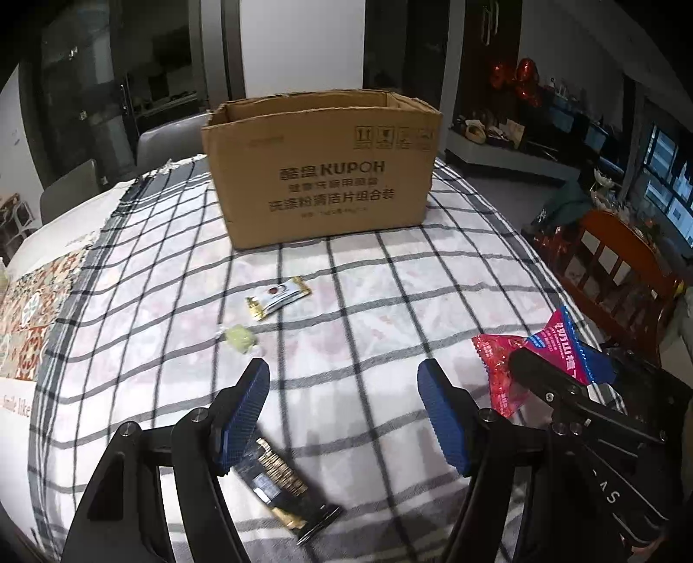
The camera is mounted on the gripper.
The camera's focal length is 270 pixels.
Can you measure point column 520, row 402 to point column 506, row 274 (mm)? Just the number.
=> 191
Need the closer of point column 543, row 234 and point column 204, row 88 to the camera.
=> point column 543, row 234
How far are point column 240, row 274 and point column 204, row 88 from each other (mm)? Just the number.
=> 1565
